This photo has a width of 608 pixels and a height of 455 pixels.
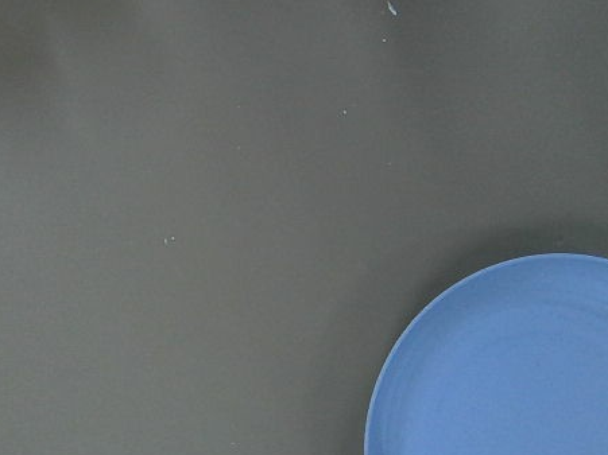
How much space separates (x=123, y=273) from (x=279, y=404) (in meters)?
0.12

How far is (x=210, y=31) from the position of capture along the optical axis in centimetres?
39.7

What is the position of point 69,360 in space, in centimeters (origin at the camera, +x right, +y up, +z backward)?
(-14.2, -8.1, -37.2)

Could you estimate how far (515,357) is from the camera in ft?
1.25

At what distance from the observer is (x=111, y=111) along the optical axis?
0.39 meters

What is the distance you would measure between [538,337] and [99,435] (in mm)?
270

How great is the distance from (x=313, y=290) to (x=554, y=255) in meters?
0.14

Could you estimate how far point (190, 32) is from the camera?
1.300 ft

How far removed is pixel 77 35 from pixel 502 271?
0.30 metres

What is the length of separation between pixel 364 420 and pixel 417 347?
2.15 inches

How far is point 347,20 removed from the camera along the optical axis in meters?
0.40

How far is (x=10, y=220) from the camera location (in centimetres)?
37.9

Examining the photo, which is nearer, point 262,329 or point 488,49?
point 262,329

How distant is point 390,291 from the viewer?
1.262 ft

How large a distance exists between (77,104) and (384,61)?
194 mm

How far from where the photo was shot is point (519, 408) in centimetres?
37.7

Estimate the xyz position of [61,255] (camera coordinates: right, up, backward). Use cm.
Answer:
(-14.9, -1.7, -37.8)

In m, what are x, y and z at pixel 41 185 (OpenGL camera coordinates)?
(-0.163, 0.026, -0.382)

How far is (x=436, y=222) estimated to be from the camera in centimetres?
39.0

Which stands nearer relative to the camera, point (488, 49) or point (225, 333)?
point (225, 333)
